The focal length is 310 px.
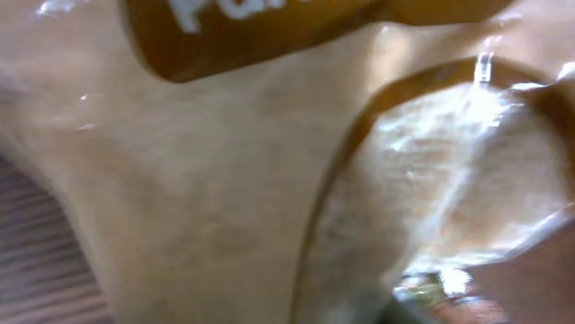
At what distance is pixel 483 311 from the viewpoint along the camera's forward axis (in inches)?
5.34

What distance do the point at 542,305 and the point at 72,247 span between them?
0.650 ft

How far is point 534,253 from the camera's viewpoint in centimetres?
13.6

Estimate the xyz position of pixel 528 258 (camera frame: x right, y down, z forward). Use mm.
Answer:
(108, 43, 136)

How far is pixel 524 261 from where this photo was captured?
0.14 metres

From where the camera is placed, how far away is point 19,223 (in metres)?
0.09

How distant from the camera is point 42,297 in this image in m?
0.09

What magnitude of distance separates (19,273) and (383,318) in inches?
3.97

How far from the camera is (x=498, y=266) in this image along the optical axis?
0.435ft

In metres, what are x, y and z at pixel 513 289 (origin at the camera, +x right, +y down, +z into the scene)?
(0.103, 0.058, 0.139)

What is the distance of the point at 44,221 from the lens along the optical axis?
8.7cm

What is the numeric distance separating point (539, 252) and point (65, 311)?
186 millimetres

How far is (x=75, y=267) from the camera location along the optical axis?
0.09m

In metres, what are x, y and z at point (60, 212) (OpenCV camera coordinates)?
(-0.064, 0.014, 0.088)

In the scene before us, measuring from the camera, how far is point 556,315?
0.492ft
